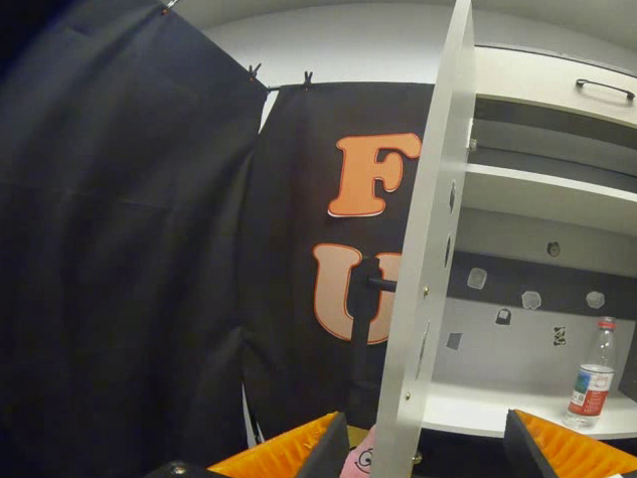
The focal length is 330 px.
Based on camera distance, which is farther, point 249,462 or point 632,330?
point 632,330

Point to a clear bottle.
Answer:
(592, 380)

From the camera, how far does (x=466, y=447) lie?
20.51 inches

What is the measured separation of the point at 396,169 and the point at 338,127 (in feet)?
0.909

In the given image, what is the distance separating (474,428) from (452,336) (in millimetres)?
303

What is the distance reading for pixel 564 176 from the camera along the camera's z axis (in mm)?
586

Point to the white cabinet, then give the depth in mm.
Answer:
(582, 209), 452 mm

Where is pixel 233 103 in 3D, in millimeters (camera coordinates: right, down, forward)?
(-306, -484, 936)

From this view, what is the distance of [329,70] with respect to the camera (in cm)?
113.1

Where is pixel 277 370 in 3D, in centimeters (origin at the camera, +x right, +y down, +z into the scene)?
(-15.3, 44.8, 92.4)

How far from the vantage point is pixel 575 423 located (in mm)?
310

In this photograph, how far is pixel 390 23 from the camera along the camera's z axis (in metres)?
1.113

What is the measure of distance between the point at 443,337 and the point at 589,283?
37.9cm

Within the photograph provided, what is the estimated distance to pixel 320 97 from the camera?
107.4cm

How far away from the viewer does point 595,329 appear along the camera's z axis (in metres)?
0.496

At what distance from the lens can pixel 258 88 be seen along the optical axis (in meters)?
1.032

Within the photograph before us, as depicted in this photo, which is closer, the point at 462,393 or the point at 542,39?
the point at 462,393

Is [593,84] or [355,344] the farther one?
[355,344]

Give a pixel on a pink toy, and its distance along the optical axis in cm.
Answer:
(358, 476), 46.9 cm

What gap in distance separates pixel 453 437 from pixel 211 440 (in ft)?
2.381

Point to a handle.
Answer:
(605,89)
